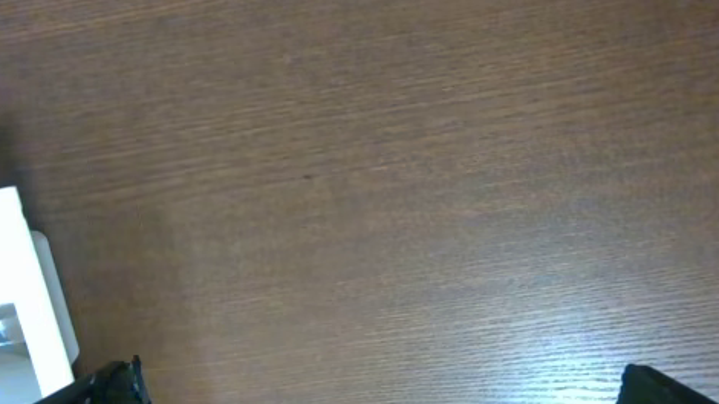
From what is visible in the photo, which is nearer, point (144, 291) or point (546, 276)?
point (546, 276)

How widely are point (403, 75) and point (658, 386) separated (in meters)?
0.232

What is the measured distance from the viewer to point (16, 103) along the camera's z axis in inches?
12.11

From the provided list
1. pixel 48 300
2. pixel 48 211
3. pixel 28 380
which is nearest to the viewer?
pixel 48 300

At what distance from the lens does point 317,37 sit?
0.945 feet

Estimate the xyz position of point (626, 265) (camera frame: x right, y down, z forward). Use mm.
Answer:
(157, 37, 285)

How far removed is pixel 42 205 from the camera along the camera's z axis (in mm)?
313

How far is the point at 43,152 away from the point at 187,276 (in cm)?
11.6

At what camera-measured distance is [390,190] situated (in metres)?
0.293

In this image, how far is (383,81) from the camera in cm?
28.7

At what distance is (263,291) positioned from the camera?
30.6 centimetres

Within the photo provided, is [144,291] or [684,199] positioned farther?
[144,291]

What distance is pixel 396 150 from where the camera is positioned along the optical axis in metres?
0.290

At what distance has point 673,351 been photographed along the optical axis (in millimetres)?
288

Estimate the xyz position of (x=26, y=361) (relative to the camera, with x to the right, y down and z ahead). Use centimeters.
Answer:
(-20.2, 9.7, 30.6)

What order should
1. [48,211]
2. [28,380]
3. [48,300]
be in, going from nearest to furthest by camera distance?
1. [48,300]
2. [28,380]
3. [48,211]

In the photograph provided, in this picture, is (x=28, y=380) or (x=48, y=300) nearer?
(x=48, y=300)

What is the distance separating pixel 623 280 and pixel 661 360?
0.055 meters

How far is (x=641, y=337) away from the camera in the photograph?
288mm

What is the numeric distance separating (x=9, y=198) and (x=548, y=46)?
29.8cm

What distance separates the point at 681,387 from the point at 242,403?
0.938 feet

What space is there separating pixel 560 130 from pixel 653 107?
0.176ft

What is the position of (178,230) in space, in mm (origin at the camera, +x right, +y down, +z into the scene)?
(-111, 17, 307)
